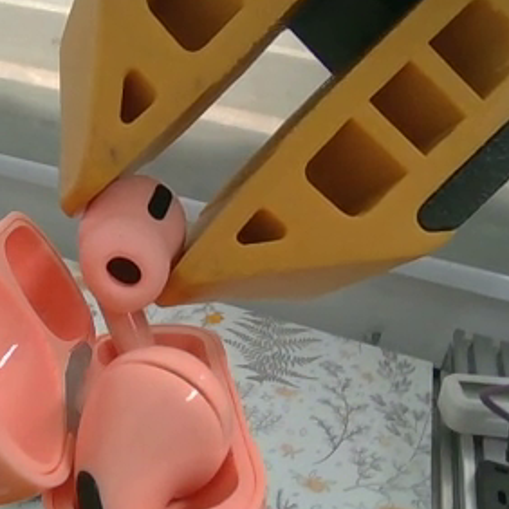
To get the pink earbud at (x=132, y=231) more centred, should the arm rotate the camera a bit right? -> no
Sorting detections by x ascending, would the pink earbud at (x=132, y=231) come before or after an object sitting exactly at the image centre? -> before
